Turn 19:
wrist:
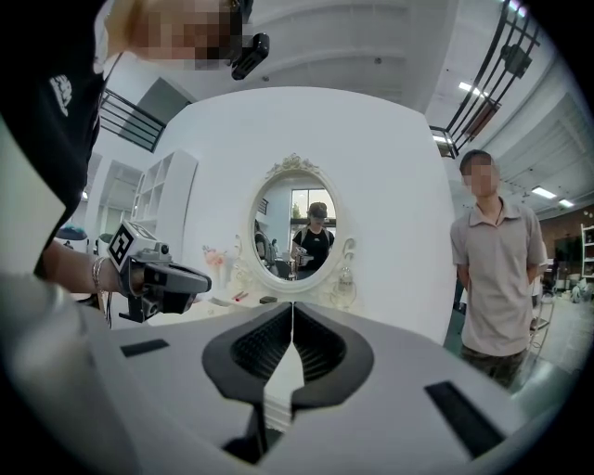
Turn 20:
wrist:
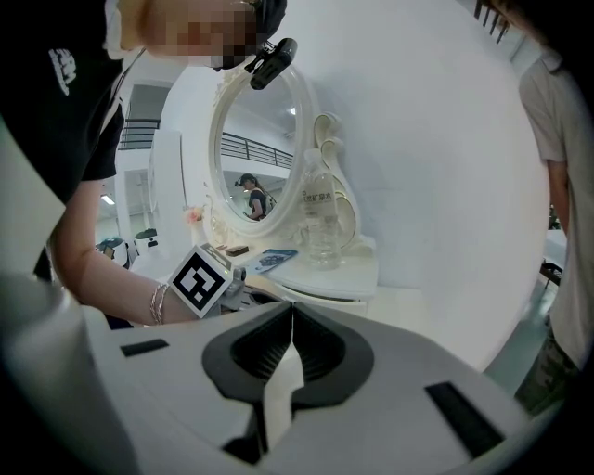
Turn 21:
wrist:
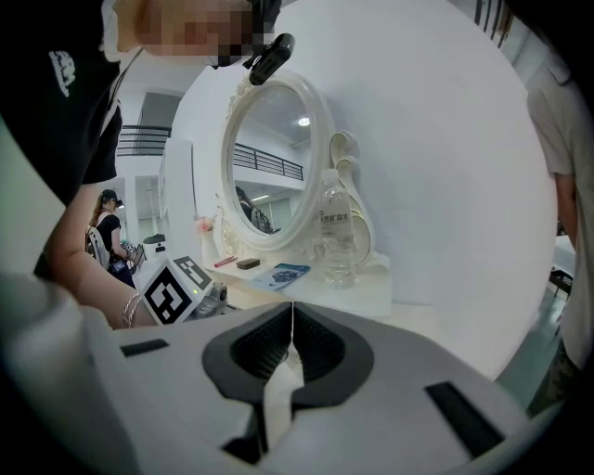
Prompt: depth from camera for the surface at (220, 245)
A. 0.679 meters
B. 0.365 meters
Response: A

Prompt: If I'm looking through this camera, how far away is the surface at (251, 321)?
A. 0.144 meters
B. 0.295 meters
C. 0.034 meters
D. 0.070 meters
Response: D

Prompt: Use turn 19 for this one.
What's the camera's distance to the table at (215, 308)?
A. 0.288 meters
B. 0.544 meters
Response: B

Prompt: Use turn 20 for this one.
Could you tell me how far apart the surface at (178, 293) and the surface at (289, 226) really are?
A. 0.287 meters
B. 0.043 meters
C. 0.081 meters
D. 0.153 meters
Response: A

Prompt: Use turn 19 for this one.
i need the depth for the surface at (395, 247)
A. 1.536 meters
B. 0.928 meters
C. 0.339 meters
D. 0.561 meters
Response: D

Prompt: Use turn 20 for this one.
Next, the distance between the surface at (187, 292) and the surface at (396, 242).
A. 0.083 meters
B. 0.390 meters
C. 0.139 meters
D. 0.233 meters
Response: B

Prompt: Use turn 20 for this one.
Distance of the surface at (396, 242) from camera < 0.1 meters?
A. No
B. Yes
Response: A

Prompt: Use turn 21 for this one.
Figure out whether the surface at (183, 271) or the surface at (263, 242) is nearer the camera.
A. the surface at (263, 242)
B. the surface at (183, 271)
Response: B

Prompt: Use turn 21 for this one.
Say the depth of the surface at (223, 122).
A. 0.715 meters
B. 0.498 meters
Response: B

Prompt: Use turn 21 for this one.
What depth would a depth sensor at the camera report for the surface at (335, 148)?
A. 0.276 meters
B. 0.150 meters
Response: A

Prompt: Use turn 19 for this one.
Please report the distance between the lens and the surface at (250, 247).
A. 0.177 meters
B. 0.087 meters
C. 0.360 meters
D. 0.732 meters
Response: D

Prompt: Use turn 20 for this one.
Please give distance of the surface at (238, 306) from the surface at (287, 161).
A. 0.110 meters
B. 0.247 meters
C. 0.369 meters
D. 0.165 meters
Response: C

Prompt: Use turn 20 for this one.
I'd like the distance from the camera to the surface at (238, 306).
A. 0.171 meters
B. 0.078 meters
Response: A

